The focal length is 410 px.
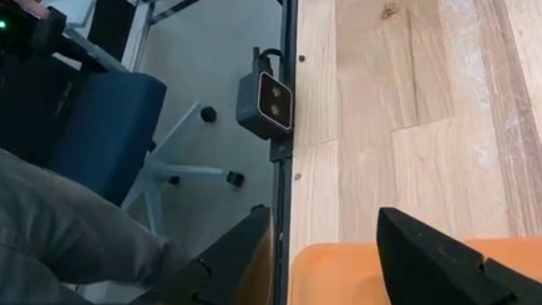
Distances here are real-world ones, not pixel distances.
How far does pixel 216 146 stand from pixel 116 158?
21.20 inches

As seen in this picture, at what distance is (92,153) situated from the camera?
1308 mm

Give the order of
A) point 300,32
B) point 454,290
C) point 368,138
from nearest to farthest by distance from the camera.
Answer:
1. point 454,290
2. point 368,138
3. point 300,32

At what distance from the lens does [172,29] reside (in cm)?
234.9

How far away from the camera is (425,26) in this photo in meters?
0.327

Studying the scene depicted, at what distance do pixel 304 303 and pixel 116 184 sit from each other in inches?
43.06

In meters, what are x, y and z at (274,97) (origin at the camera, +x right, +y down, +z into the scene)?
(0.004, -0.048, 0.356)

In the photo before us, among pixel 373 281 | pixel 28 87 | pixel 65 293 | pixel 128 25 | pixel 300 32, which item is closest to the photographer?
pixel 373 281

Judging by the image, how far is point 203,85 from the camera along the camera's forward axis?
1.938 meters

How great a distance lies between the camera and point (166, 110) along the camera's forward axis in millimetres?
2057

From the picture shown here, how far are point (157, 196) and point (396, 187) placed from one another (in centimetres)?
152.8

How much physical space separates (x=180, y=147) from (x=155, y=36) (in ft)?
3.209

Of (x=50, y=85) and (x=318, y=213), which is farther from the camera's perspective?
(x=50, y=85)

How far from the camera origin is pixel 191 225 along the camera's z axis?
1.616m

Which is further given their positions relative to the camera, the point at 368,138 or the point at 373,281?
the point at 368,138

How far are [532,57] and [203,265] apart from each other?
0.936 ft

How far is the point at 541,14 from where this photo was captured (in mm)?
273

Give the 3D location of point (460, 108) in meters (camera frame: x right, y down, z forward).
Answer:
(0.136, -0.031, 0.284)

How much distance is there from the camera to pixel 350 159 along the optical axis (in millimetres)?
323

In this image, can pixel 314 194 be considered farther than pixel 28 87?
No

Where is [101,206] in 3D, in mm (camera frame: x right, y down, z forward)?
(-376, 119, 908)

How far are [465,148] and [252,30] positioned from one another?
172.0cm

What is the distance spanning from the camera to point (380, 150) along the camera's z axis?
0.310 metres
